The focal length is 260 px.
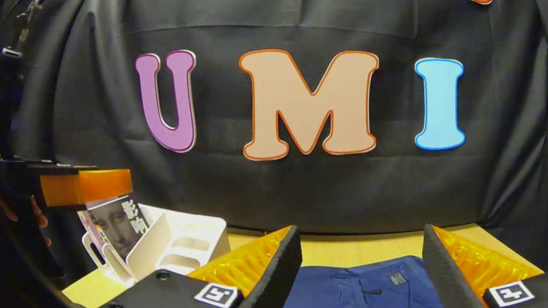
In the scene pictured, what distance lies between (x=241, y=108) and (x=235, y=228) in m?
0.411

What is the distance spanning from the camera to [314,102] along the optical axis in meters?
0.611

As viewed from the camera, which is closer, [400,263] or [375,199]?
[400,263]

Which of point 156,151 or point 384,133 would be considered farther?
point 156,151

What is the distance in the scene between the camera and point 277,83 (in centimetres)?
60.9

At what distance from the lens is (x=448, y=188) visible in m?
0.624

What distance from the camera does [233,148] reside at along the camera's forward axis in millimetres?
684

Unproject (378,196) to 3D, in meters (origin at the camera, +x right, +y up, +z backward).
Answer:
(0.281, -0.140, -0.664)

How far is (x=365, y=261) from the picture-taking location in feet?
1.938

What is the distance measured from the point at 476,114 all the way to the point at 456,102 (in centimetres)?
8.7

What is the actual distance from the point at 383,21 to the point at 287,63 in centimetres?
27.9

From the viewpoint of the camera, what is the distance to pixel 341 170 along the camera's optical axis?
660 millimetres

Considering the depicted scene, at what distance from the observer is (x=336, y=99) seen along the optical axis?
0.602 m

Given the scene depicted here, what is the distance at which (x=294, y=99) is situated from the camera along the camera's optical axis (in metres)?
0.614

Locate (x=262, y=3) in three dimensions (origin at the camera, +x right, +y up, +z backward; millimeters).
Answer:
(-62, 430, -568)

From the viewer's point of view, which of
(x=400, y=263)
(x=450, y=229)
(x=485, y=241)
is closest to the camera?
(x=400, y=263)

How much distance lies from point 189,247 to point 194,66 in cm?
48.8

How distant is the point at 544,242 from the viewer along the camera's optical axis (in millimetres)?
519

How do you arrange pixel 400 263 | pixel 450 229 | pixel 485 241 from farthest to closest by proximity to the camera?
1. pixel 450 229
2. pixel 485 241
3. pixel 400 263

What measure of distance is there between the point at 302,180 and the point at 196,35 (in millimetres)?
531

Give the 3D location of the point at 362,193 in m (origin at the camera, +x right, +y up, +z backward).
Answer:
(0.235, -0.128, -0.669)

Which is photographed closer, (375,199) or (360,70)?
(360,70)

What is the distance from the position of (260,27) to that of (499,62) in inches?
28.68
